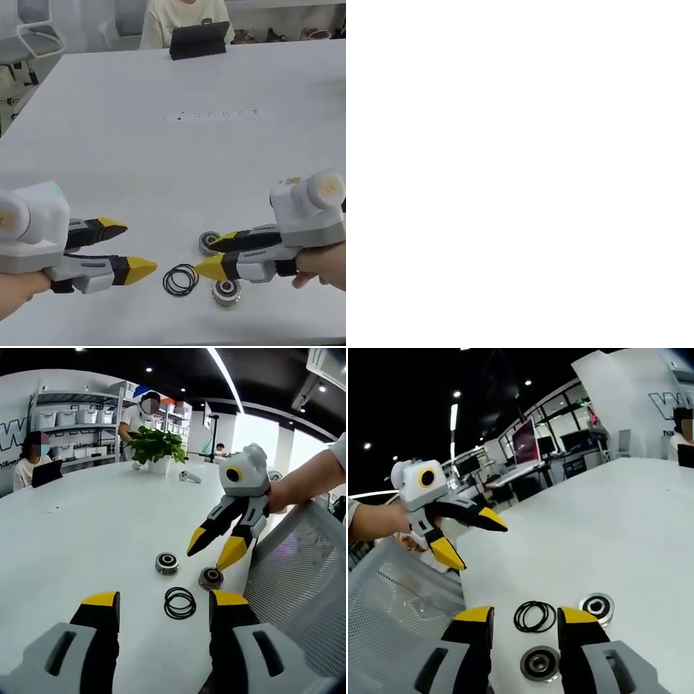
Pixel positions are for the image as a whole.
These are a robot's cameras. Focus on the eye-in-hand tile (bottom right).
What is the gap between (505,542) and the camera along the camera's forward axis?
0.372m

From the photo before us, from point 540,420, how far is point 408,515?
14.387 ft

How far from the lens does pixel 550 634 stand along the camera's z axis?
0.138 metres

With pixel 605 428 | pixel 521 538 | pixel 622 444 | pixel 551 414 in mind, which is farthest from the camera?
pixel 551 414

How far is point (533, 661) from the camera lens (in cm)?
10.0

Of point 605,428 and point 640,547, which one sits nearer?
point 640,547

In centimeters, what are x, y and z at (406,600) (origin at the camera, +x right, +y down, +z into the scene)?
(-18.2, 12.0, 16.5)

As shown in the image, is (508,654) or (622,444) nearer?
(508,654)

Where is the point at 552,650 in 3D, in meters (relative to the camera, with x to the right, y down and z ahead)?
(0.030, 0.124, 0.106)

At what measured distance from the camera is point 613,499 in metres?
0.365

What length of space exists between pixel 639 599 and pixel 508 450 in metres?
5.463

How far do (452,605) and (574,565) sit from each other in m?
0.238

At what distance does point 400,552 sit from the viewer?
0.222m

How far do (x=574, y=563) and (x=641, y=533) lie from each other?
143 millimetres

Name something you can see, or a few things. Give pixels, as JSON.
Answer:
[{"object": "rings", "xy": [535, 615]}, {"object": "wheel", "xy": [540, 664]}]

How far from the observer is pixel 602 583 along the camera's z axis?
0.171 m

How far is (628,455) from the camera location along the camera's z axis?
1.555 m

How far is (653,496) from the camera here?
0.294 m
